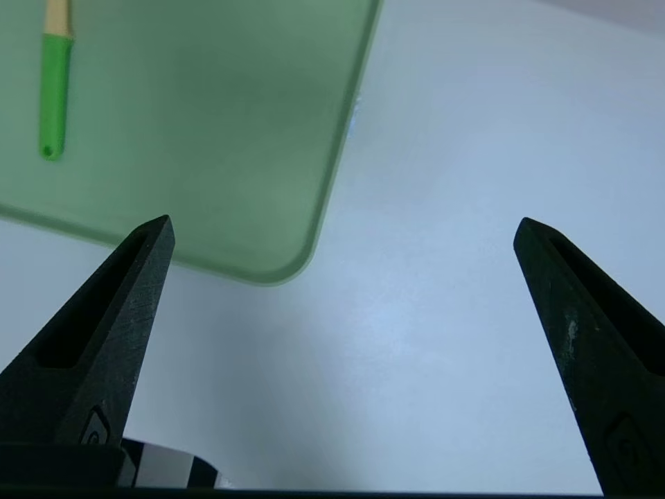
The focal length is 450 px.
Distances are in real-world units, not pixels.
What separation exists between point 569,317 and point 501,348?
0.833 feet

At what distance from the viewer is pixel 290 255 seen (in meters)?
0.310

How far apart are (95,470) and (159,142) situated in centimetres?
27.2

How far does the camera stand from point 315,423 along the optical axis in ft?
1.088

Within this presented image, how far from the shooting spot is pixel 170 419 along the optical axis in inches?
12.75

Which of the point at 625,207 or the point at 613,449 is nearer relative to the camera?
the point at 613,449

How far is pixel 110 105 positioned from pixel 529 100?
277mm

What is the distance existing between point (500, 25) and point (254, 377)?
0.956 ft

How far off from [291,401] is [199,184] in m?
0.169

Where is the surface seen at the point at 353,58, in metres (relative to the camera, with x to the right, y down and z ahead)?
(0.013, -0.124, 0.293)

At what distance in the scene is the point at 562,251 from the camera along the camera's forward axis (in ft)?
0.351

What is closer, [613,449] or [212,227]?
[613,449]

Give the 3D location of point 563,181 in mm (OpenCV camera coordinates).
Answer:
(157, -46, 317)

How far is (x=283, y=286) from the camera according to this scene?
1.030ft

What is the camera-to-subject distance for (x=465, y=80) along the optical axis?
0.302m

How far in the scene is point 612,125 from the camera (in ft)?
1.029

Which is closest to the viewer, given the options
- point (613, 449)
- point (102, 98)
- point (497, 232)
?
point (613, 449)

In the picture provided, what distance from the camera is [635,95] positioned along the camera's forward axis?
12.28 inches

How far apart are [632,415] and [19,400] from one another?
9.6cm

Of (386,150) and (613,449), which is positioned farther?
(386,150)

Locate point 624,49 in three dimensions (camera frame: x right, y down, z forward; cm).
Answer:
(19.1, -13.2, 30.7)

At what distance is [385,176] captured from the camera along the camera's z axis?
30.7 cm

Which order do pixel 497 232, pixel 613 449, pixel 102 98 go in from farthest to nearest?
pixel 497 232
pixel 102 98
pixel 613 449
